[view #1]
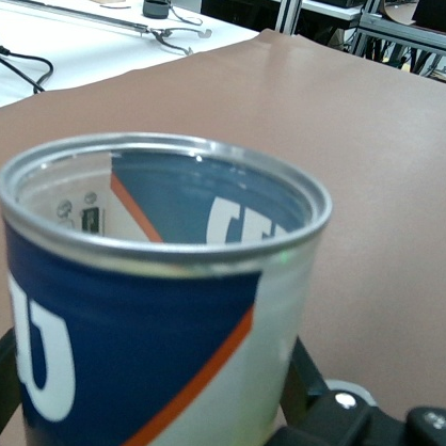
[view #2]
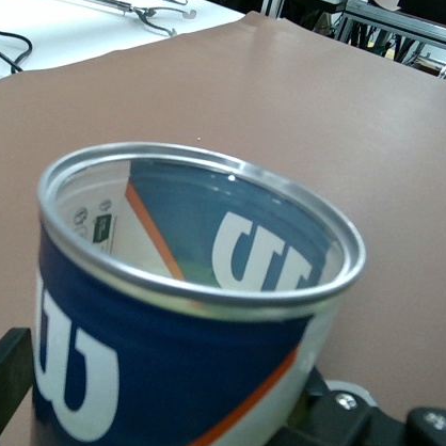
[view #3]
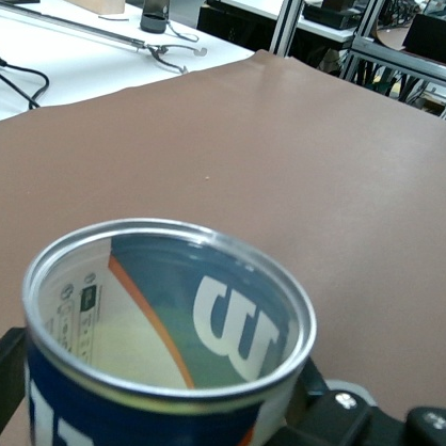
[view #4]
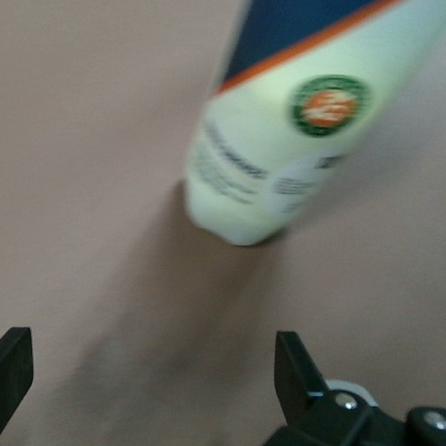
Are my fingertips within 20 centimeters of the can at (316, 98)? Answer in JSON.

{"result": true}

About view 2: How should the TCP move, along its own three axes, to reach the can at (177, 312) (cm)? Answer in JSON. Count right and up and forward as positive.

{"right_cm": 1.0, "up_cm": 4.3, "forward_cm": -6.9}

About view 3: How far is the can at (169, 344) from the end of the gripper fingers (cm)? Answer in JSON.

{"result_cm": 0.9}

